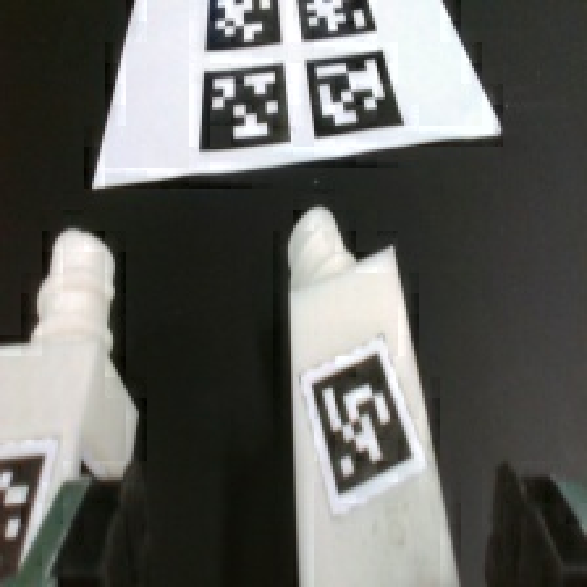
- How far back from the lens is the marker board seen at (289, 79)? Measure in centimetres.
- About 24.6 centimetres.
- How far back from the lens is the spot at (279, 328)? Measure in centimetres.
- About 16.6 centimetres.
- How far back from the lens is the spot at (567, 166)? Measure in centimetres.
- About 20.5 centimetres.
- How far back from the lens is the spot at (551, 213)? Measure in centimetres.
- About 19.1 centimetres.
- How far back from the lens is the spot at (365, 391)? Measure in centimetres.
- About 11.0 centimetres.
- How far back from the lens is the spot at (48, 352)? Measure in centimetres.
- About 11.9 centimetres.
